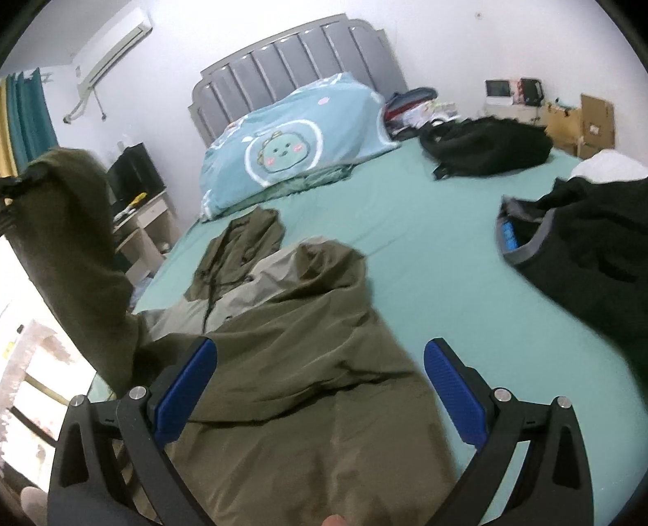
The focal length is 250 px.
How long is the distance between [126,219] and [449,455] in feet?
5.906

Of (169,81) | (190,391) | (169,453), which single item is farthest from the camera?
(169,81)

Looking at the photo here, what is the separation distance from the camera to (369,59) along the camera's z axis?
1.204 meters

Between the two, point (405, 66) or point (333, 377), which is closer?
point (333, 377)

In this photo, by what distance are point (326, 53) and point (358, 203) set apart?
1.315 metres

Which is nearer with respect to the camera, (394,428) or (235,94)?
(394,428)

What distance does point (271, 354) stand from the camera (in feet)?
0.907

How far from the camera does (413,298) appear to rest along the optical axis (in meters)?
0.311

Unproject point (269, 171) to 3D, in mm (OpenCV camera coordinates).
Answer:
(-197, -335, 871)

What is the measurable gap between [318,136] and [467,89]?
1.476m

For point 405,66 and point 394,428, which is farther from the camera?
point 405,66

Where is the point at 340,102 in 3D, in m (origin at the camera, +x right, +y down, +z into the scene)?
(0.066, -0.645, 0.870)

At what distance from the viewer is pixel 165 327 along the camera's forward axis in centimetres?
43.5

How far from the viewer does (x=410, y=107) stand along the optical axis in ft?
3.501

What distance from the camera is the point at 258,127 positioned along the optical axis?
97.9 cm

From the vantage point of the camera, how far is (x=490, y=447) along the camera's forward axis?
0.136 ft

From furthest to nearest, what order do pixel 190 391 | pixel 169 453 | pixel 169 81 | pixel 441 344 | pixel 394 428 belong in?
pixel 169 81
pixel 169 453
pixel 394 428
pixel 441 344
pixel 190 391

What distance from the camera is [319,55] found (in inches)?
47.05

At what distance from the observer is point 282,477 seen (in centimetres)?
16.7

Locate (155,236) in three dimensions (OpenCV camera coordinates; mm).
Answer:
(-1325, -219, 1664)

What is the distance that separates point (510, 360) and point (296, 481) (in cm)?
23.5

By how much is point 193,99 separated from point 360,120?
4.105ft

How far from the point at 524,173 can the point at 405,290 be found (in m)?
0.450
